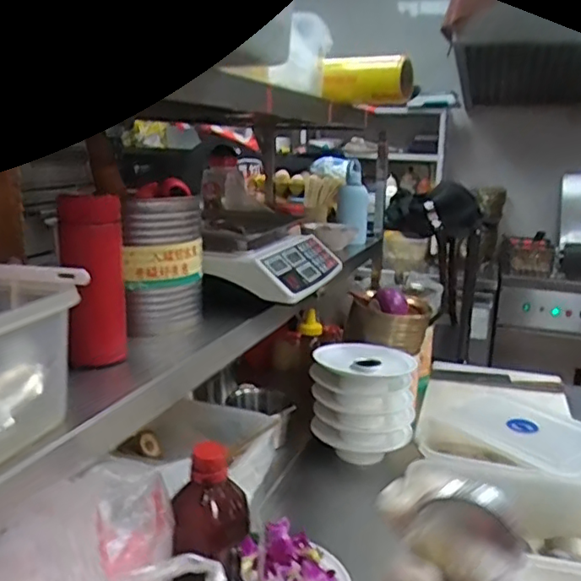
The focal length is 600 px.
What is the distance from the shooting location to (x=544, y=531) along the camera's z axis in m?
0.97

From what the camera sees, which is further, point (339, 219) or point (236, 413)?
point (339, 219)

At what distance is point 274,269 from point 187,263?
17.8 centimetres

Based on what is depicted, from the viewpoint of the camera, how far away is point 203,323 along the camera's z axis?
0.86 meters

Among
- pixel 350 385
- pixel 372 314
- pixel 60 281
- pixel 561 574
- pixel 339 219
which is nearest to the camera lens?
pixel 60 281

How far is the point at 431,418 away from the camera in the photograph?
1201 mm

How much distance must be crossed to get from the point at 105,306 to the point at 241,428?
477 mm

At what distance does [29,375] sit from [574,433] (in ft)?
3.34

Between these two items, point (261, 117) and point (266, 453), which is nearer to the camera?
point (266, 453)

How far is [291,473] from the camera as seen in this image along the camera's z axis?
1159 millimetres

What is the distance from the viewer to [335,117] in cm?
132.8

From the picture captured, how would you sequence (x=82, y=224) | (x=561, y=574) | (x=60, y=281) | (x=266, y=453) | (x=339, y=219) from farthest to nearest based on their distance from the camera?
(x=339, y=219) → (x=266, y=453) → (x=561, y=574) → (x=82, y=224) → (x=60, y=281)

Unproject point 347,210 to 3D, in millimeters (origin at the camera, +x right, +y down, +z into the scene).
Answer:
(147, -205, 1550)

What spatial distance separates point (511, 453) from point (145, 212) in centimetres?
76.5

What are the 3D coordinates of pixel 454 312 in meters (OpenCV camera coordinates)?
(0.592, 0.081, 2.171)

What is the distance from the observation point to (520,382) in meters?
1.62

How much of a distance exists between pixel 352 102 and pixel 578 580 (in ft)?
3.12

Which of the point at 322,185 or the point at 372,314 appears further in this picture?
the point at 322,185

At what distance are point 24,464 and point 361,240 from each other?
119.6 centimetres

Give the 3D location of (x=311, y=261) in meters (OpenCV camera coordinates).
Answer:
(0.036, -0.051, 1.047)

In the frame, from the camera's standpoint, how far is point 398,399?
1230 millimetres

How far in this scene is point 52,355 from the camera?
50.2 cm

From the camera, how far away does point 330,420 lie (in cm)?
120.5
